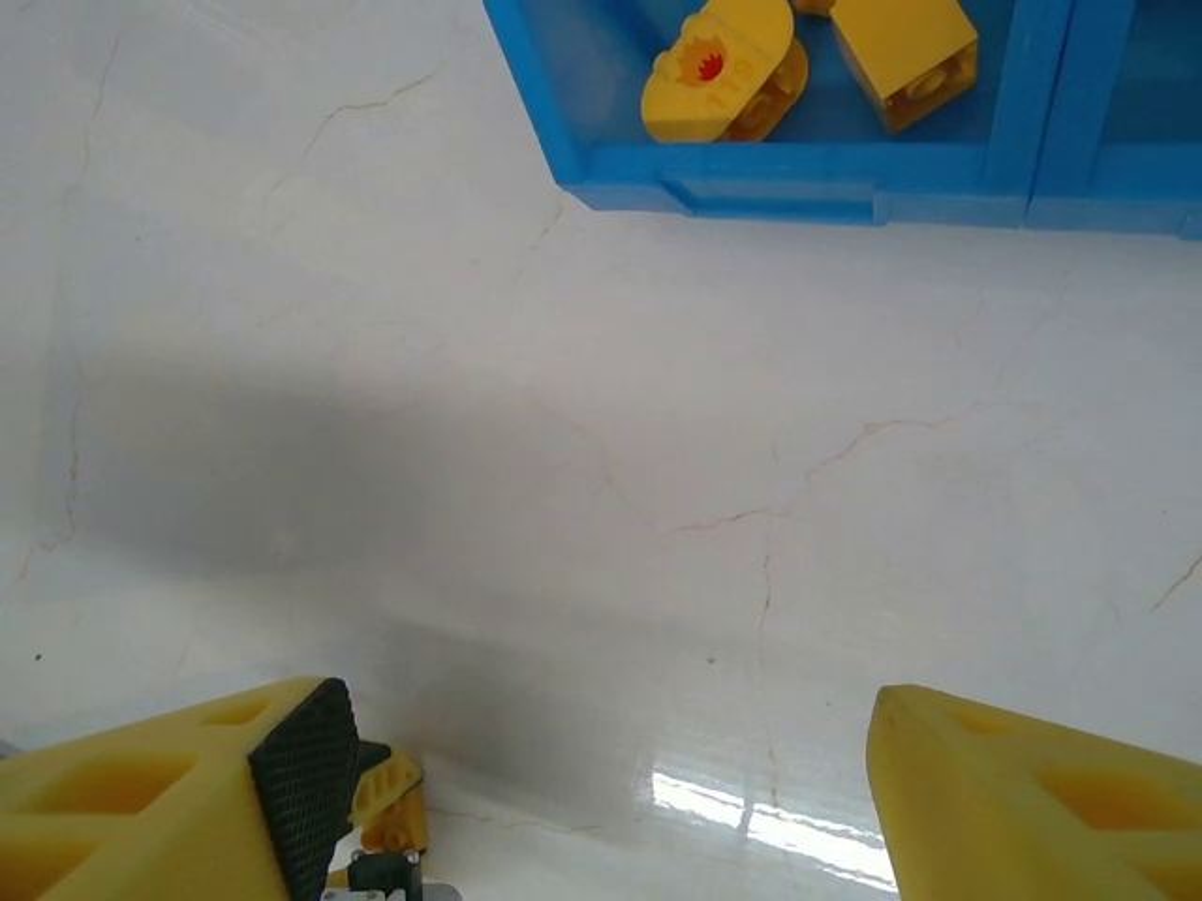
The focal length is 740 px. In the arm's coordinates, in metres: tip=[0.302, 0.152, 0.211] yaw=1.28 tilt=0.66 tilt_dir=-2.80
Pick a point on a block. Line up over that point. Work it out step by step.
Block: pixel (906, 51)
Spot straight below the gripper: (830, 567)
Gap right in the image ≈ 0.032 m
Gap up in the image ≈ 0.169 m
Image right, in the arm's axes = (cos(yaw), sin(yaw)) = (cos(1.28), sin(1.28)) = (0.287, 0.958)
Image up, in the arm's axes = (-sin(yaw), cos(yaw)) = (-0.958, 0.287)
Move = gap right · image right + gap up · image up = 0.032 · (0.287, 0.958) + 0.169 · (-0.958, 0.287) = (-0.153, 0.079) m
New position = tip + move = (0.302, 0.152) + (-0.153, 0.079) = (0.149, 0.231) m
Length of the move = √((-0.153)² + 0.079²) = 0.172 m
Lined up before the move (within 0.02 m)? 0.172 ≥ 0.02, so no
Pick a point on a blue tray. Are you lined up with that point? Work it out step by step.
Blue tray: pixel (808, 188)
Spot straight below the gripper: (830, 567)
Gap right in the image ≈ 0.003 m
Gap up in the image ≈ 0.124 m
Image right, in the arm's axes = (cos(yaw), sin(yaw)) = (cos(1.28), sin(1.28)) = (0.287, 0.958)
Image up, in the arm's axes = (-sin(yaw), cos(yaw)) = (-0.958, 0.287)
Move = gap right · image right + gap up · image up = 0.003 · (0.287, 0.958) + 0.124 · (-0.958, 0.287) = (-0.118, 0.038) m
New position = tip + move = (0.302, 0.152) + (-0.118, 0.038) = (0.184, 0.190) m
Length of the move = √((-0.118)² + 0.038²) = 0.124 m
Lined up (within 0.02 m)? 0.124 ≥ 0.02, so no
